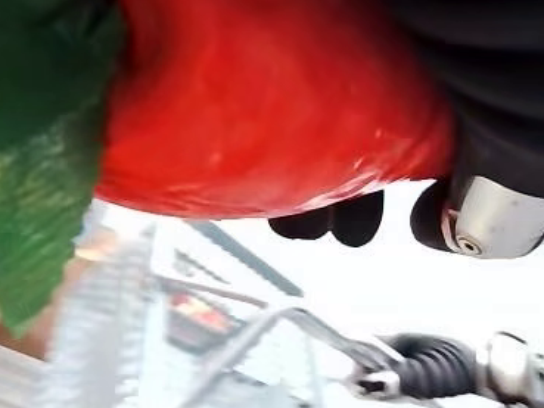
Work out which of the spot at [507, 249] and the spot at [423, 161] is closer to the camera.

The nearer one is the spot at [423, 161].

What's the distance to the spot at [242, 122] from the camera position?

Maybe 0.070 metres.

What's the range from the camera to the spot at [261, 156]?

I'd estimate 0.073 metres.

Where along the depth axis is the spot at [528, 149], counting from the camera?

Close to 0.071 metres.

Could you tell me how far apart the spot at [261, 156] and the spot at [491, 89] really are?

It comes to 0.035 metres.

Give me the range from the camera to the spot at [42, 176].

That's 0.066 metres.

